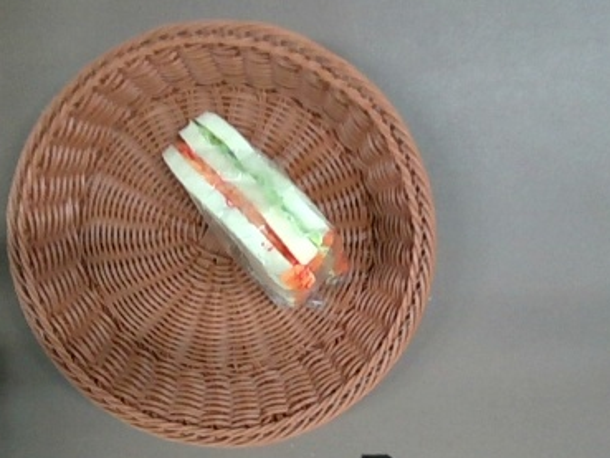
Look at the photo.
Out of the spot at pixel 164,32 and the spot at pixel 437,81, the one further from the camera is the spot at pixel 437,81.
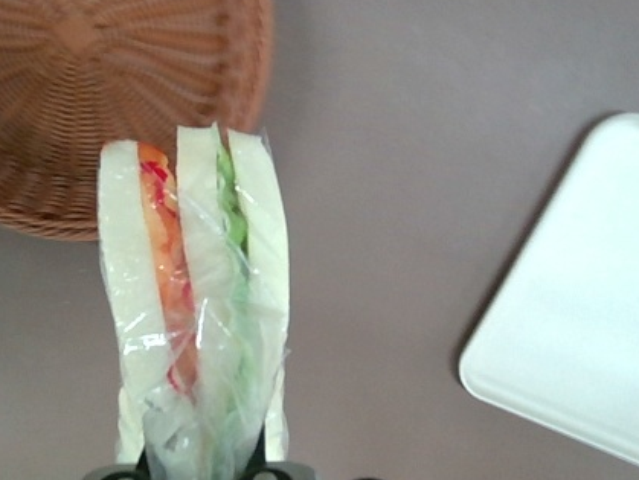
Out of the spot at pixel 124,284 and the spot at pixel 69,154, the one further from the camera is the spot at pixel 69,154.
